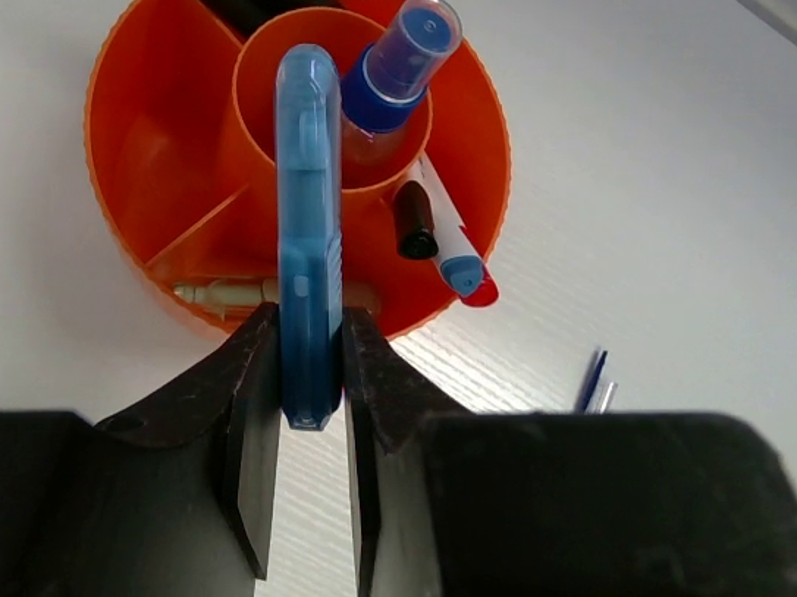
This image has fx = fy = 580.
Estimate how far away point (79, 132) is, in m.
0.264
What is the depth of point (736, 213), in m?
0.362
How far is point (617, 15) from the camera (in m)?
0.376
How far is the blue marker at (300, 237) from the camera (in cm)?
11.6
